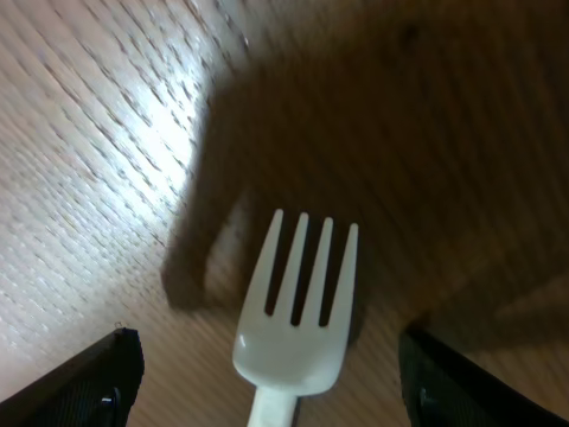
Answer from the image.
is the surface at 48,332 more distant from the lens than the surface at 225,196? yes
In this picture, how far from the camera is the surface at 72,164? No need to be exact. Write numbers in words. eighty-two millimetres
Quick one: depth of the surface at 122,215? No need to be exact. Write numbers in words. eighty-eight millimetres
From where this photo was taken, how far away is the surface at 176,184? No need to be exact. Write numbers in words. eighty-one millimetres
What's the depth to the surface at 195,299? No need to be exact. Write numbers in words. one hundred one millimetres
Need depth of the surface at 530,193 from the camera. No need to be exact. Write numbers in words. seventy-one millimetres
